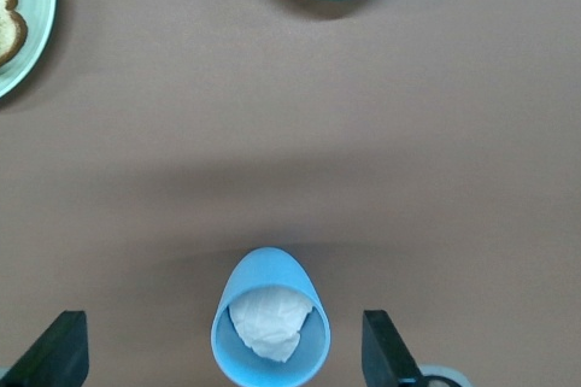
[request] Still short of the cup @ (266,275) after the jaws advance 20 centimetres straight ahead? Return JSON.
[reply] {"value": false}
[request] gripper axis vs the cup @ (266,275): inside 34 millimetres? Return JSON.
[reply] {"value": false}
